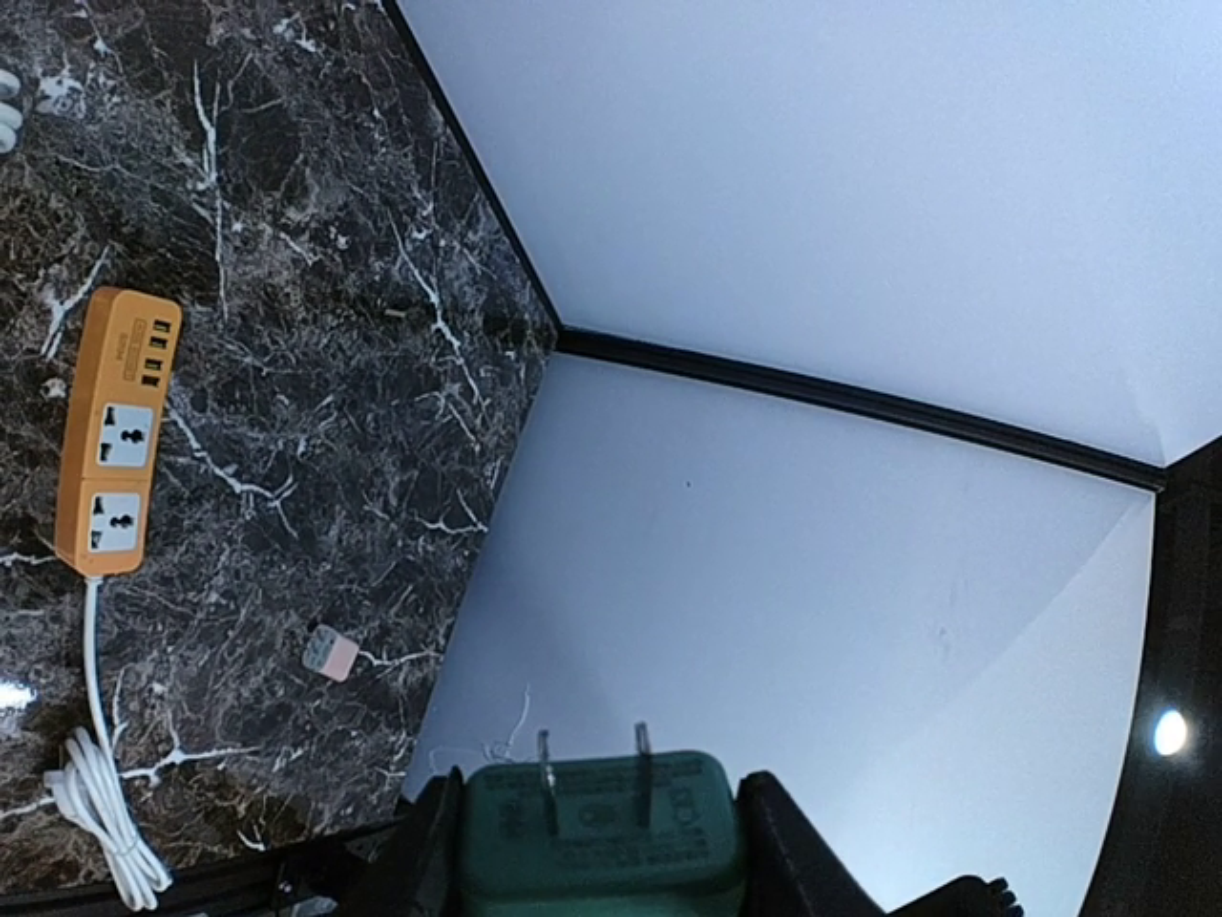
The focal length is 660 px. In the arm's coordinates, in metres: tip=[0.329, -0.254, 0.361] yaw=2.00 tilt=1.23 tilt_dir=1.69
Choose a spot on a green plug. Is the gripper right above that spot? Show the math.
Green plug: at (613, 835)
Going straight down, the gripper lands: left of the image
Error right in the image ≈ -0.008 m (measured parallel to the ground, though from here the point appears right of the landing spot)
Error up in the image ≈ 0.012 m
Image right, in the arm's axes = (cos(yaw), sin(yaw)) = (cos(2.00), sin(2.00)) = (-0.416, 0.909)
Image up, in the arm's axes = (-sin(yaw), cos(yaw)) = (-0.909, -0.416)
Move = error right × image right + error up × image up = -0.008 × (-0.416, 0.909) + 0.012 × (-0.909, -0.416) = (-0.008, -0.012) m
Target = tip + move = (0.329, -0.254) + (-0.008, -0.012) = (0.321, -0.266) m
Distance to move = √((-0.008)² + (-0.012)²) = 0.014 m
Lined up (within 0.02 m)? 0.014 < 0.02, so yes
